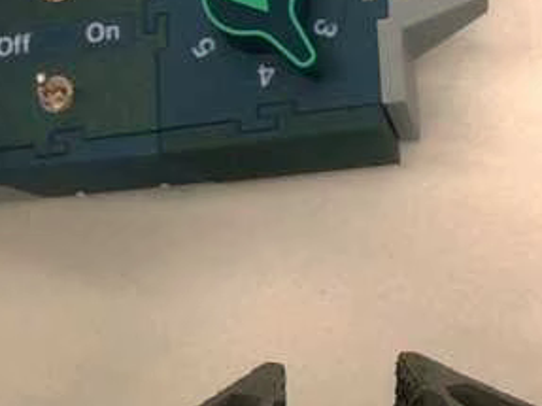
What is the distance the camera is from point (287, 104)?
349 millimetres

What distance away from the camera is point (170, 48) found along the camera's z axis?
36.7cm

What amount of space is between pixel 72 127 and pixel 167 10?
6.9cm

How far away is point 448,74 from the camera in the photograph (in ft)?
1.38

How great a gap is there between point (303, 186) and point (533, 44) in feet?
0.46

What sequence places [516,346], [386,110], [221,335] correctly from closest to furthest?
[386,110]
[516,346]
[221,335]

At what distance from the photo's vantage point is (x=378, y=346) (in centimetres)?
40.8

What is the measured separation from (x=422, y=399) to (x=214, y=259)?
325mm

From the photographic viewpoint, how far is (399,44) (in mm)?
340

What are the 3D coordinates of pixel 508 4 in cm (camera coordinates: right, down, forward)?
(12.4, -10.2, 41.7)

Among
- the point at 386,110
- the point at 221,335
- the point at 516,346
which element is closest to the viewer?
the point at 386,110

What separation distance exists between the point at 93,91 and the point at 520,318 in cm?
23.3

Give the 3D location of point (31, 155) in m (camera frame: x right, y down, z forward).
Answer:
(-0.111, -0.021, 0.378)

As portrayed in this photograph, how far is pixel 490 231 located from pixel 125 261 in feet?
0.65

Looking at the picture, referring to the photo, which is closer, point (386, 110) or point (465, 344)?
point (386, 110)

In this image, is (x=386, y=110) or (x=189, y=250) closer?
(x=386, y=110)

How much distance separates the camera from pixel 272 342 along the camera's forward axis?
0.42m

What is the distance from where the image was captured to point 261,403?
0.362 ft

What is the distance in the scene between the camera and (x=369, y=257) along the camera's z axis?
0.42 metres

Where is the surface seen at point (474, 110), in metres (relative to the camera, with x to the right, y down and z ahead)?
(0.105, -0.047, 0.414)

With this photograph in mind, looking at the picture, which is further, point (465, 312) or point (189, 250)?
point (189, 250)

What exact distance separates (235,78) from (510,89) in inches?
5.84

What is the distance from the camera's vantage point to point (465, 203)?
16.05 inches
